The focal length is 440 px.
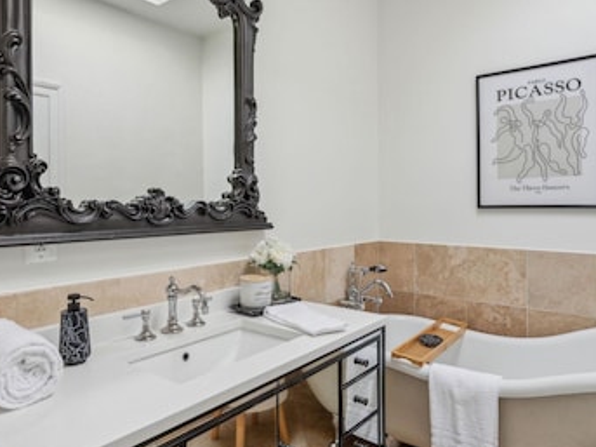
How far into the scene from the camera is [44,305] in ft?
4.05

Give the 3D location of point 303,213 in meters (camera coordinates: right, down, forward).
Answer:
(0.02, -0.06, 2.19)

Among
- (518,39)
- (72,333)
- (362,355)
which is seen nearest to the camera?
(72,333)

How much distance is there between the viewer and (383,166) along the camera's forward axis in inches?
108

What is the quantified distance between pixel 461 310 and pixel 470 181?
710mm

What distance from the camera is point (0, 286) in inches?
45.9

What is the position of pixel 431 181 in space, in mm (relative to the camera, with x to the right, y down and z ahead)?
(770, -247, 2573)

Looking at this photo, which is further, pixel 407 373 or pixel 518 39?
pixel 518 39

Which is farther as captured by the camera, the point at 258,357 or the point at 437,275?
the point at 437,275

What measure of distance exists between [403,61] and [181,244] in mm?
1821

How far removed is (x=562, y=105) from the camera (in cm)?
215

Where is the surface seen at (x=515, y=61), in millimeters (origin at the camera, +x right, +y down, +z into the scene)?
(1112, -836, 2271)

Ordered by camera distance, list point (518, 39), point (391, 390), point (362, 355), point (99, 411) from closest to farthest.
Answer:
point (99, 411)
point (362, 355)
point (391, 390)
point (518, 39)

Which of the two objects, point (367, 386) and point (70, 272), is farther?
point (367, 386)

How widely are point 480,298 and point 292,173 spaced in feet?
4.04

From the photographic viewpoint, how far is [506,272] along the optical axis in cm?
234

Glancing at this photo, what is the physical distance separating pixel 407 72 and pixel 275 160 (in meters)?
1.16

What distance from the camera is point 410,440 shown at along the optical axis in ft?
6.37

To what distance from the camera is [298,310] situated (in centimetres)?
172

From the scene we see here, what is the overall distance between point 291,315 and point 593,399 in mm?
1049

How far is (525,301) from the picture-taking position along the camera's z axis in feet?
7.53

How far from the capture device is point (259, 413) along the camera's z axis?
1146 mm

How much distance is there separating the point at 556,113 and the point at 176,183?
6.03 feet
